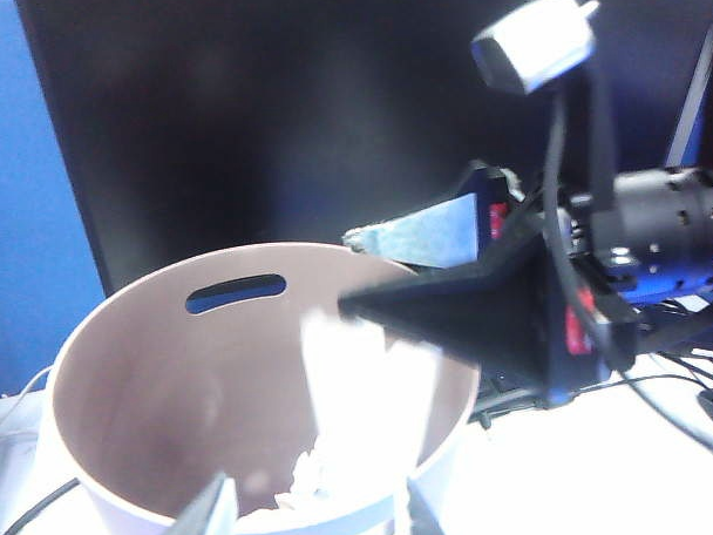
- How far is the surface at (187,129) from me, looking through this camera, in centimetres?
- The surface at (187,129) sits 40.9 centimetres from the camera.
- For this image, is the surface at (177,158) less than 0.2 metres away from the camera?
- Nope.
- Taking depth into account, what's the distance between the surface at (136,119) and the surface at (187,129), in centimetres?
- The distance separating the surface at (136,119) and the surface at (187,129) is roughly 3.5 centimetres.
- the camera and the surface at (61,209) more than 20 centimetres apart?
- Yep.
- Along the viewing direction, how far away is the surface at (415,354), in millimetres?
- The surface at (415,354) has a depth from the camera of 306 millimetres.
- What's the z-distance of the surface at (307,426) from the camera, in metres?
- From the viewpoint of this photo, the surface at (307,426) is 0.373 metres away.
